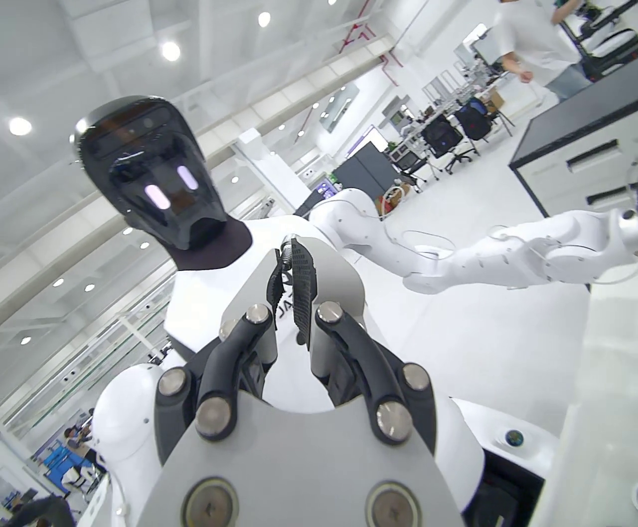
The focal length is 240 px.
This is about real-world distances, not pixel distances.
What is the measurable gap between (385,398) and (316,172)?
7382mm

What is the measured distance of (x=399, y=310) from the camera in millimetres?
2222

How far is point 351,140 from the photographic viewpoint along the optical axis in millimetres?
6865

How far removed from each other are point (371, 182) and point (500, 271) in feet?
15.348

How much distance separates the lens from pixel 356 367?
0.237 ft

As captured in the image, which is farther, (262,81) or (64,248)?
(262,81)

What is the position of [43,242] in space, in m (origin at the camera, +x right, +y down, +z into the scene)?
(-4.329, -0.202, 3.819)

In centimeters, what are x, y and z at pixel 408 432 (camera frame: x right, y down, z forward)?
(2.5, 4.2, 5.3)

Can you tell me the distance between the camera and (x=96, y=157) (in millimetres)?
285

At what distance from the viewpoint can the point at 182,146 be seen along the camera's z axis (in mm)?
349

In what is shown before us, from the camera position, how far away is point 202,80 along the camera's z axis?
4.324m

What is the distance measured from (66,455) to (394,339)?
527.3cm

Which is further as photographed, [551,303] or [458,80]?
[458,80]

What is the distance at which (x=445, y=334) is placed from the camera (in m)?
1.577

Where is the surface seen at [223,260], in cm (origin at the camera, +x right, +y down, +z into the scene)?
(-12.4, 1.0, 36.6)

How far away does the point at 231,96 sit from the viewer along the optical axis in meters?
5.025

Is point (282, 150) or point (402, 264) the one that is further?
point (282, 150)

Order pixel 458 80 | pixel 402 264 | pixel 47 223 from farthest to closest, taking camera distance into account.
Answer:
1. pixel 458 80
2. pixel 47 223
3. pixel 402 264

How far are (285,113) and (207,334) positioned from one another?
6.442m

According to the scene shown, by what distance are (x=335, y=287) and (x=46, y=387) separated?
7.665 metres

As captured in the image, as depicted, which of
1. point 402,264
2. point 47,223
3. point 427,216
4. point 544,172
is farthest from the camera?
point 47,223

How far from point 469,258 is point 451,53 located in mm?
7484

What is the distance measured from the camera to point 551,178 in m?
0.618
